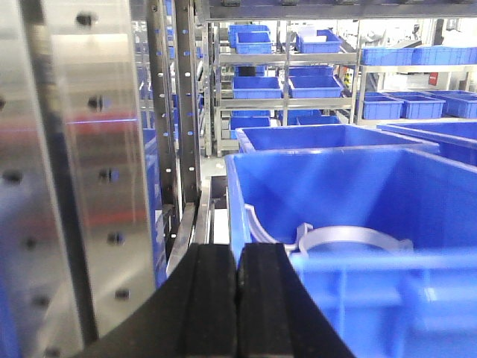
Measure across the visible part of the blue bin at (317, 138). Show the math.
True size: about 37.5 cm
Edge pixels: (238, 138), (415, 138)
Size in pixels = 415 - 238 = 177 px
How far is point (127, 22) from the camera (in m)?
0.22
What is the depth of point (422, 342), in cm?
28.3
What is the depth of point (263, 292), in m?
0.09
